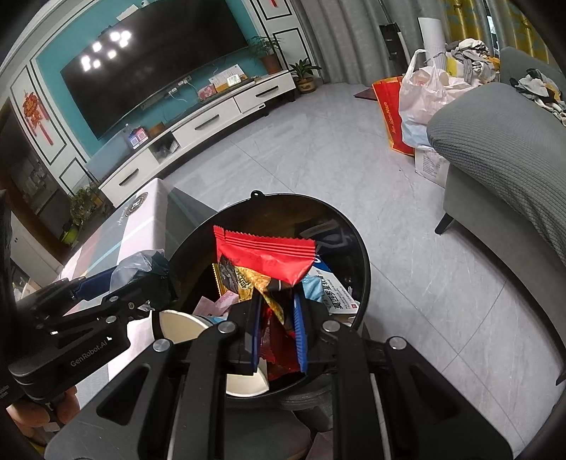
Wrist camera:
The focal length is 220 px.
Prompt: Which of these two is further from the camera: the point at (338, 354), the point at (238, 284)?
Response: the point at (238, 284)

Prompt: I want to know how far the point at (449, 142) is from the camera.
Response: ~12.3 in

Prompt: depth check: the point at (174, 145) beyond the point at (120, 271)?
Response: yep

